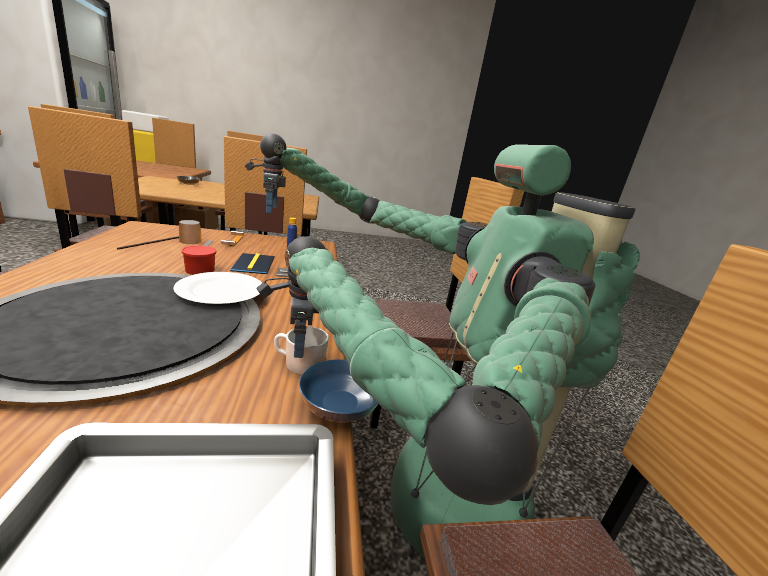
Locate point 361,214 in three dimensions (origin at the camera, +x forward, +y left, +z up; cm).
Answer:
(155.1, 9.9, 32.3)

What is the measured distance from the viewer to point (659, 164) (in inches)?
219.90

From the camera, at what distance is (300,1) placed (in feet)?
14.261

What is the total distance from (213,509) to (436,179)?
5402 millimetres

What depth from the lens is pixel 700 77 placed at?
5.073 meters

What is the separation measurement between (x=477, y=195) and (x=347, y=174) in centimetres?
386.7

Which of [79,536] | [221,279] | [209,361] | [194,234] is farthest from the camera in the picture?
[194,234]

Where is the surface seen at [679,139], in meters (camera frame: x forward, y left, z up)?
(5.301, -4.434, 2.228)

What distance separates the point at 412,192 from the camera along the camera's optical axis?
5.447 meters

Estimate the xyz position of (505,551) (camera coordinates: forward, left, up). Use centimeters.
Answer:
(75.6, -26.0, -56.4)

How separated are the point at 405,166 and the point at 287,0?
246.5 cm

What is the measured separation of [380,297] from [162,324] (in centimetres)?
245.5

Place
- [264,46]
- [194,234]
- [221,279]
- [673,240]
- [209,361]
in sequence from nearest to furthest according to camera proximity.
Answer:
[209,361] < [221,279] < [194,234] < [264,46] < [673,240]

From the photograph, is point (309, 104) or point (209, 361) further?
point (309, 104)

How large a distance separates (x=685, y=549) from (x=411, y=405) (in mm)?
1787

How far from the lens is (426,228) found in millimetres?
1339

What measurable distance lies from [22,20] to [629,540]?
5.730 m

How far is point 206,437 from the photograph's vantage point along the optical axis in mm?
581

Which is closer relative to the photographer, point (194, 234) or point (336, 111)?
point (194, 234)

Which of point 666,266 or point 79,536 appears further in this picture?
point 666,266

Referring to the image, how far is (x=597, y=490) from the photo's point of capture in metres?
1.603

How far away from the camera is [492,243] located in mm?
1014

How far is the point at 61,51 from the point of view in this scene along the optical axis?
11.045 ft
